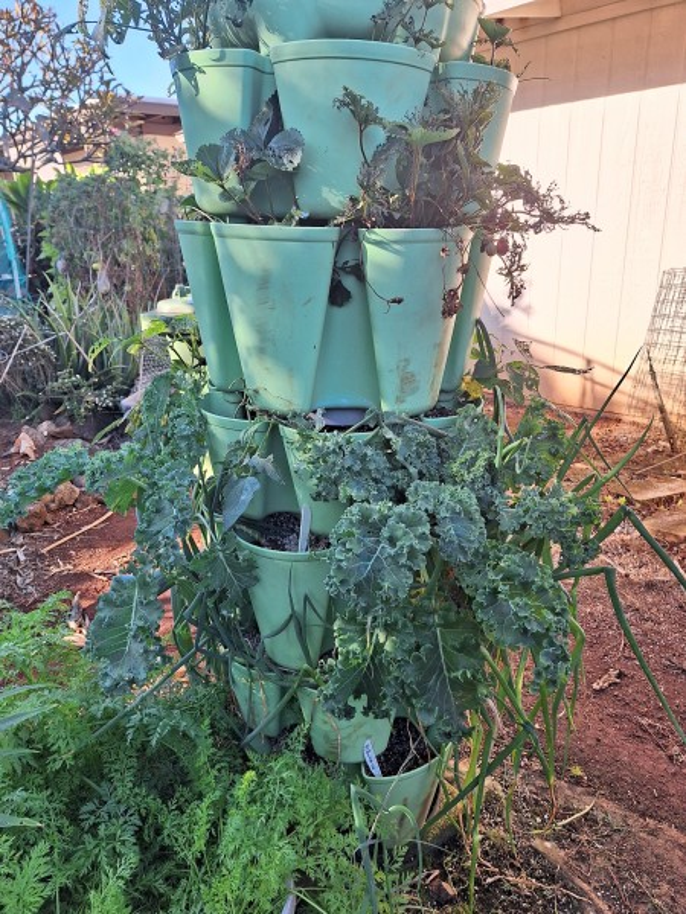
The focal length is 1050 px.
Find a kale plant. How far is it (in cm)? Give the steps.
Pixel: (448, 559)
Edges: (418, 721), (476, 410)
Size in pixels = √((476 − 418)² + (721 − 410)²) = 316 px
Real size ≈ 35.2 cm
Distance = focal length × real size / size in pixels = 1050 × 35.2 / 316 = 117.0 cm
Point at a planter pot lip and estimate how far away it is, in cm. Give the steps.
Pixel: (351, 52)
Edges: (270, 49), (435, 58)
Size in pixels = √((435 − 270)² + (58 − 49)²) = 165 px
Real size ≈ 18.7 cm
Distance = focal length × real size / size in pixels = 1050 × 18.7 / 165 = 119.0 cm
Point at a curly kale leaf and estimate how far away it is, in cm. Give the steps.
Pixel: (520, 607)
Edges: (485, 555), (566, 672)
Size in pixels = √((566 − 485)² + (672 − 555)²) = 142 px
Real size ≈ 15.4 cm
Distance = focal length × real size / size in pixels = 1050 × 15.4 / 142 = 113.9 cm
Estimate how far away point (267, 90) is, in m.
1.28
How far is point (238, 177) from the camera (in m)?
1.23
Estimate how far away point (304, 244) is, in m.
1.22
